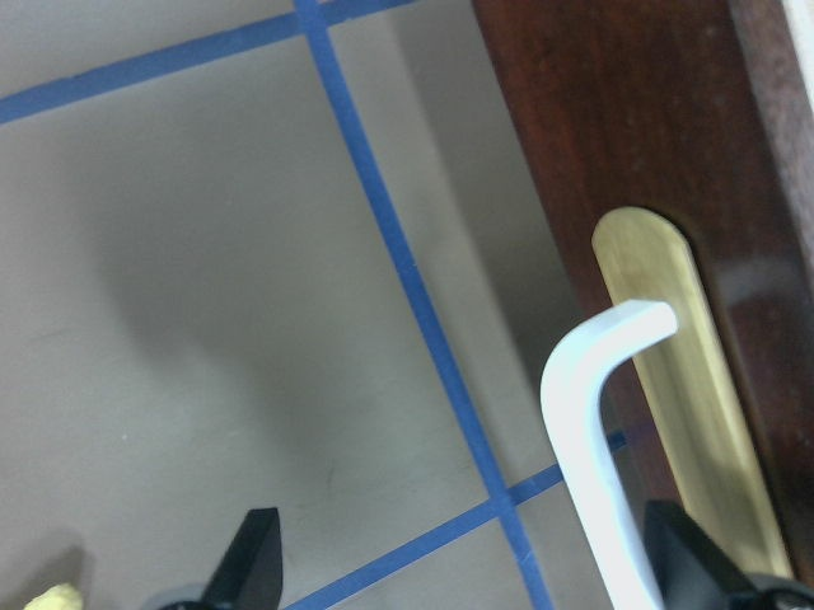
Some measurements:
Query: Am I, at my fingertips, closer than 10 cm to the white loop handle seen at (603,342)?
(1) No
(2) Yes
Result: (2) Yes
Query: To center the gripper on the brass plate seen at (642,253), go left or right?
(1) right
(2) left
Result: (1) right
